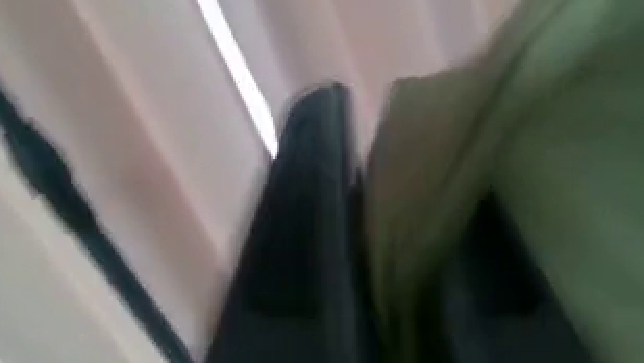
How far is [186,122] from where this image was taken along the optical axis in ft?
2.294

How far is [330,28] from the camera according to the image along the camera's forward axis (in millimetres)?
673

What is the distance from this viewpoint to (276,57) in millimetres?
625

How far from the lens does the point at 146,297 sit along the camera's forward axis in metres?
0.582

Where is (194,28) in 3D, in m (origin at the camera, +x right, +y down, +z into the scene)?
(-0.115, -0.139, 0.611)

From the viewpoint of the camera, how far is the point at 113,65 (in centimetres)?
67.0

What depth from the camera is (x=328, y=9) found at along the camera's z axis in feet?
2.178

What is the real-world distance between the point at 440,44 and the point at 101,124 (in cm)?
35.8

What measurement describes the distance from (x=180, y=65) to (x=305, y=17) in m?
0.127

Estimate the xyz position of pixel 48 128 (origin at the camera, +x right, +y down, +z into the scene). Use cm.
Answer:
(-26.4, -5.2, 65.6)

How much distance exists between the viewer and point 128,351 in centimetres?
91.9

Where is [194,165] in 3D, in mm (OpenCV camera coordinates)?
(-139, -18, 745)

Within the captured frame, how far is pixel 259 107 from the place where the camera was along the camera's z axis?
0.667 m

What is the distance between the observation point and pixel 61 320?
2.712 feet
